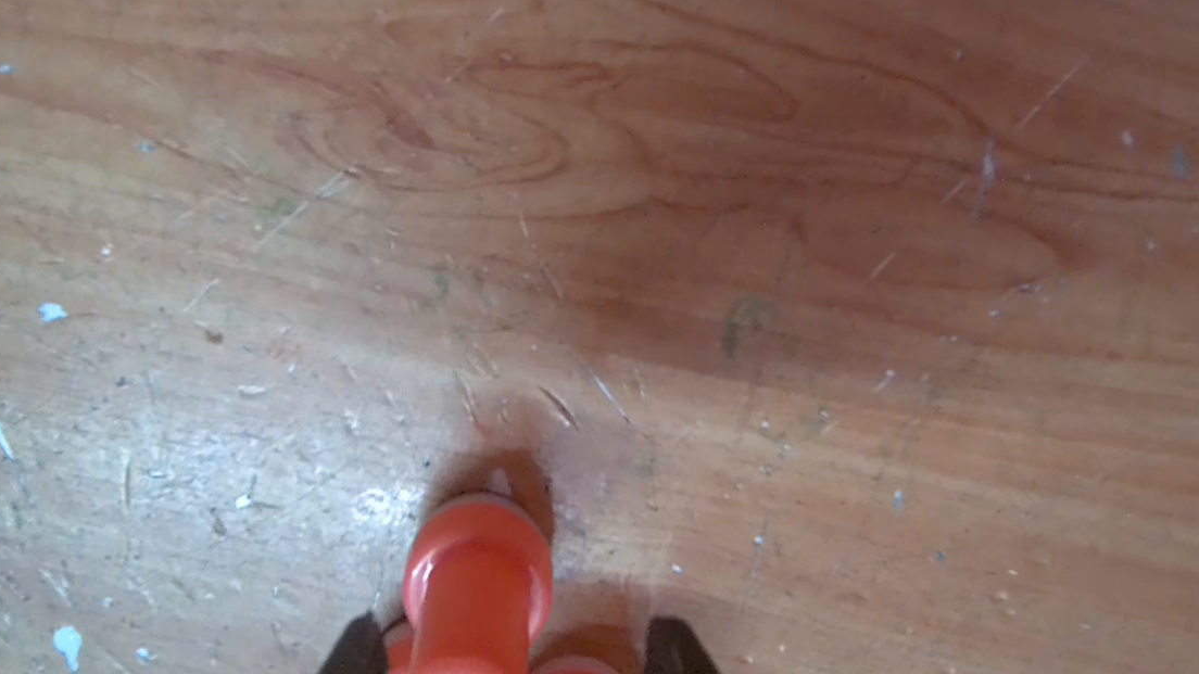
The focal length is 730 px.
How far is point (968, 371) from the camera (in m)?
0.13
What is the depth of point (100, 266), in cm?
12.9
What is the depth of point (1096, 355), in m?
0.13
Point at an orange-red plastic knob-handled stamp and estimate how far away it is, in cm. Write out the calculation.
Pixel: (478, 588)
Edges: (406, 611), (533, 639)
Size in the image = sqrt((533 - 406)^2 + (639 - 611)^2) = 130 px
Actual size ≈ 2.1 cm
Depth = focal length * actual size / size in the image = 730 * 2.1 / 130 = 11.8 cm
